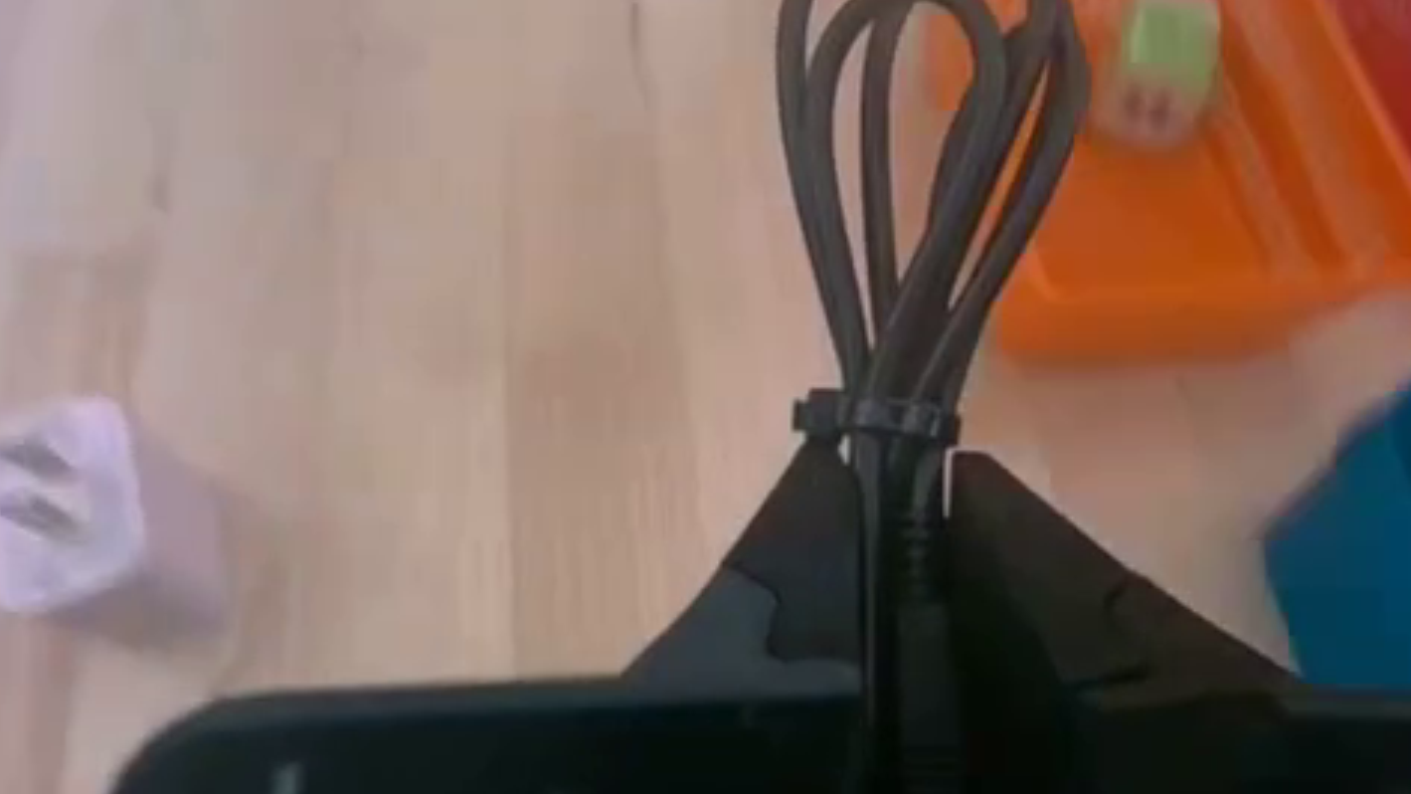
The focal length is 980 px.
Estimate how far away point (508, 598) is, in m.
0.230
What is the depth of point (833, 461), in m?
0.104
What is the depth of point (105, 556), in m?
0.184
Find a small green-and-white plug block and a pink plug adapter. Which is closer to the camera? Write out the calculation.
Small green-and-white plug block: at (1158, 82), depth: about 29.5 cm
Pink plug adapter: at (99, 538), depth: about 18.5 cm
Compare the depths: 18.5 < 29.5
Answer: pink plug adapter
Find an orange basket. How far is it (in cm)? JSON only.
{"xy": [1218, 237], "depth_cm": 30.4}
